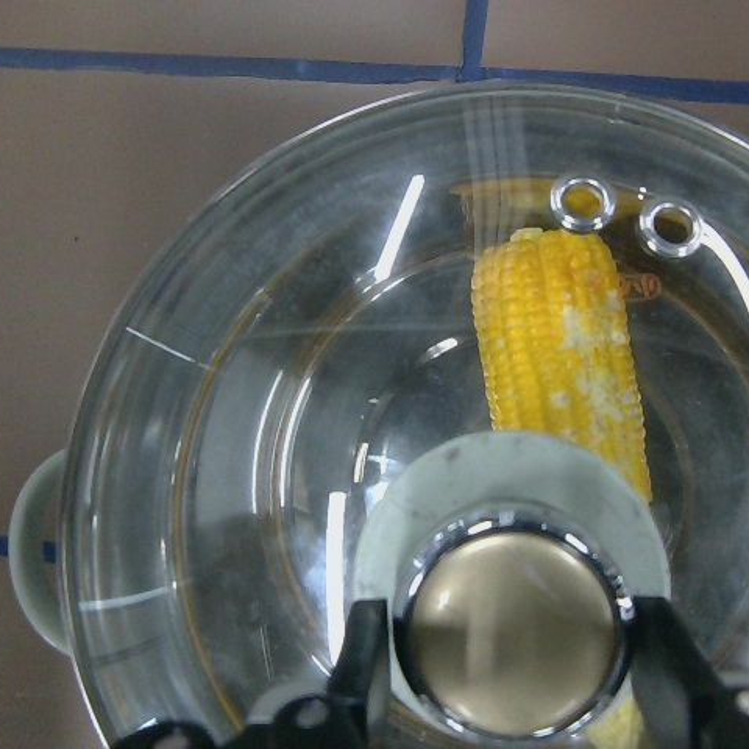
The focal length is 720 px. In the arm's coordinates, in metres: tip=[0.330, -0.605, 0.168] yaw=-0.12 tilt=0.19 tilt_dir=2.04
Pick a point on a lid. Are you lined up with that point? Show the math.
Lid: pixel (587, 269)
Where the gripper would land: (509, 641)
Offset right in the picture: about 0.025 m
Offset up in the picture: about 0.097 m
Picture right, in the arm's axes = (cos(yaw), sin(yaw)) = (cos(-0.12), sin(-0.12)) = (0.993, -0.120)
Picture up, in the arm's axes = (-sin(yaw), cos(yaw)) = (0.120, 0.993)
Move = offset right * picture right + offset up * picture up = 0.025 * (0.993, -0.120) + 0.097 * (0.120, 0.993) = (0.036, 0.093) m
New position = tip + move = (0.330, -0.605) + (0.036, 0.093) = (0.366, -0.512) m
Length of the move = sqrt(0.036^2 + 0.093^2) = 0.100 m
Lined up (within 0.02 m)? 0.100 >= 0.02, so no
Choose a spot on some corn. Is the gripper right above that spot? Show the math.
Corn: pixel (546, 287)
Where the gripper would land: (509, 641)
Offset right in the picture: about 0.012 m
Offset up in the picture: about 0.091 m
Picture right, in the arm's axes = (cos(yaw), sin(yaw)) = (cos(-0.12), sin(-0.12)) = (0.993, -0.120)
Picture up, in the arm's axes = (-sin(yaw), cos(yaw)) = (0.120, 0.993)
Move = offset right * picture right + offset up * picture up = 0.012 * (0.993, -0.120) + 0.091 * (0.120, 0.993) = (0.023, 0.089) m
New position = tip + move = (0.330, -0.605) + (0.023, 0.089) = (0.353, -0.516) m
Length of the move = sqrt(0.023^2 + 0.089^2) = 0.092 m
Lined up (within 0.02 m)? 0.092 >= 0.02, so no
